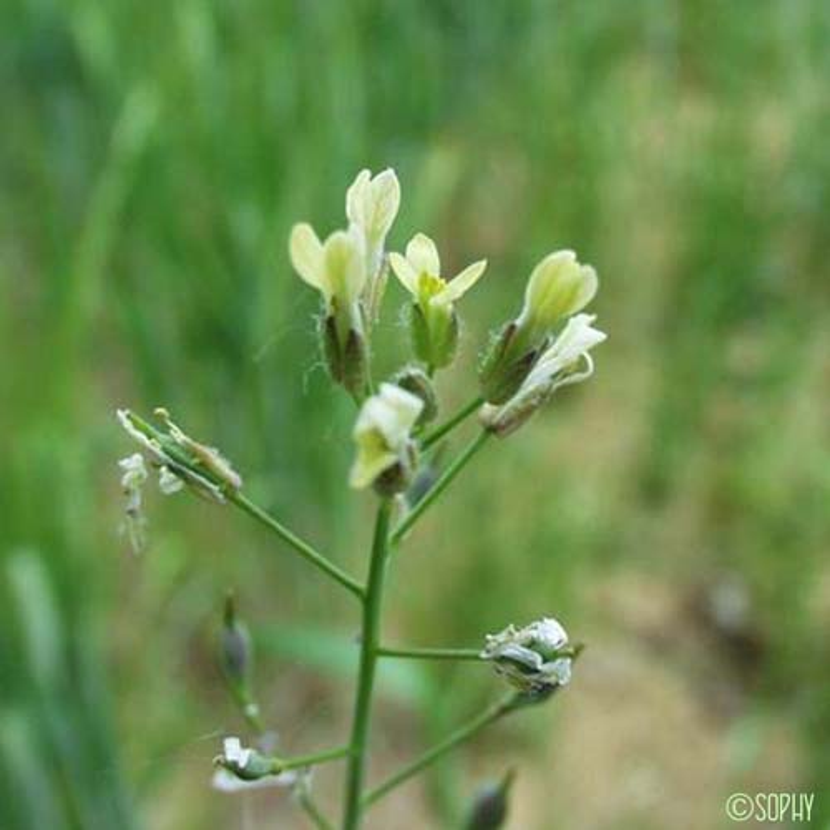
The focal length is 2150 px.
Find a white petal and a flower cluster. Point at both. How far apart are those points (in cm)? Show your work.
White petal: at (344, 266), depth ≈ 6.9 cm
Flower cluster: at (392, 463), depth ≈ 6.7 cm
Difference in the image plane ≈ 0.6 cm
Depth difference = 6.9 - 6.7 = 0.2 cm
Straight-line distance = √(difference in the image plane² + depth difference²) = √(0.6² + 0.2²) = 0.6 cm
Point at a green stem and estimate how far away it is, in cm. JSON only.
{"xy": [442, 747], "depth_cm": 8.2}
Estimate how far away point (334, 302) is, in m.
0.070
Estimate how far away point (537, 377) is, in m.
0.072
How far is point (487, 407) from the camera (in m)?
0.074
